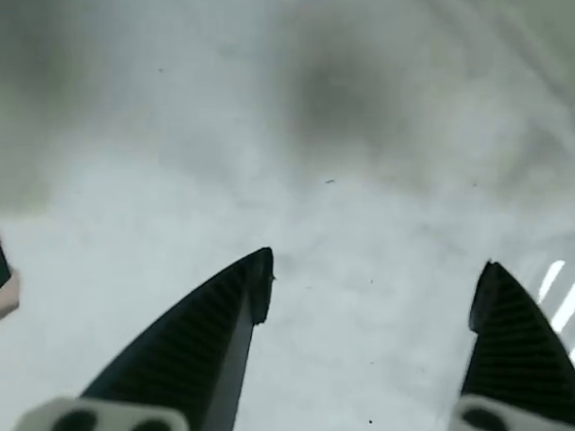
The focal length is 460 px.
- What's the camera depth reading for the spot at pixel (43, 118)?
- 15.4 cm
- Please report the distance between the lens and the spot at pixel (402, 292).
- 17.1 cm
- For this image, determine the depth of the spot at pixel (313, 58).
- 13.9 cm
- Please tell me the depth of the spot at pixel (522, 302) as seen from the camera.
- 10.7 cm
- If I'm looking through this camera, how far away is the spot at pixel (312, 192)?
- 15.8 cm
